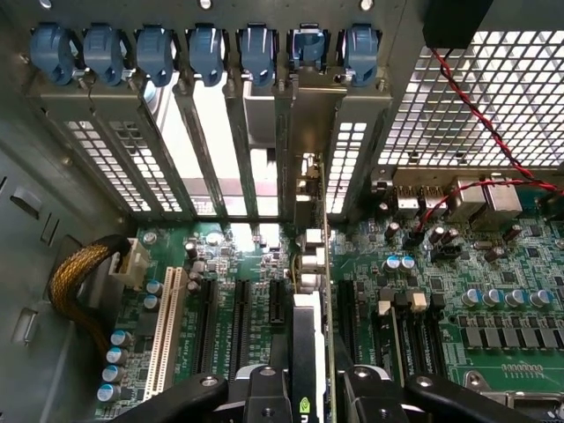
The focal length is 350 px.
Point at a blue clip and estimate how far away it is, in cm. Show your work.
Location: (202, 48)
Edges: (206, 24), (206, 85)
Size in the image = 85 - 24 = 61 px
Physical size ~ 2.2 cm
Depth = focal length * physical size / size in the image = 350 * 2.2 / 61 = 12.6 cm
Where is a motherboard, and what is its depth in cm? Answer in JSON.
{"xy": [458, 291], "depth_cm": 20.9}
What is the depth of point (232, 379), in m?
0.186
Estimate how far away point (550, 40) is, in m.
0.137
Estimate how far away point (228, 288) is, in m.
0.212
